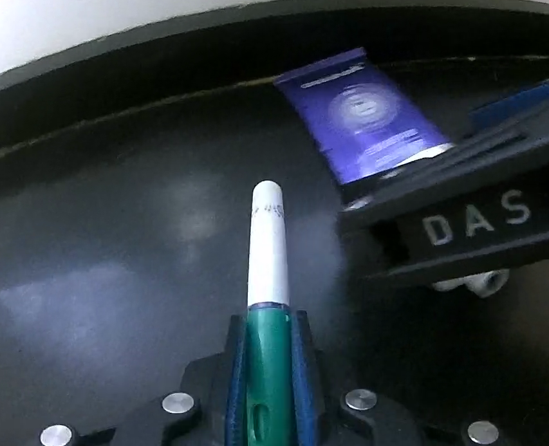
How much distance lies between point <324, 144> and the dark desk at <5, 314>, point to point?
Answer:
15.7 centimetres
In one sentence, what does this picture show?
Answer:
A gripper's dark fingers are around a green and white pen-like object above a black surface, with a shiny purple-blue packet and a black object marked "DAS" nearby.
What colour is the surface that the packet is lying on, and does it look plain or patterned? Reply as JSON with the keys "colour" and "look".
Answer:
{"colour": "black", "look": "plain"}
